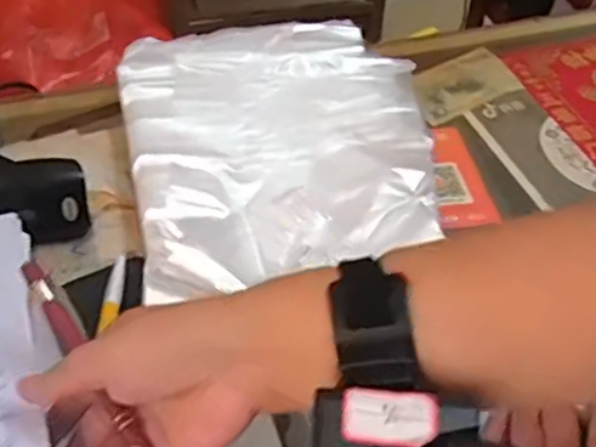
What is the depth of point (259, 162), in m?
0.587
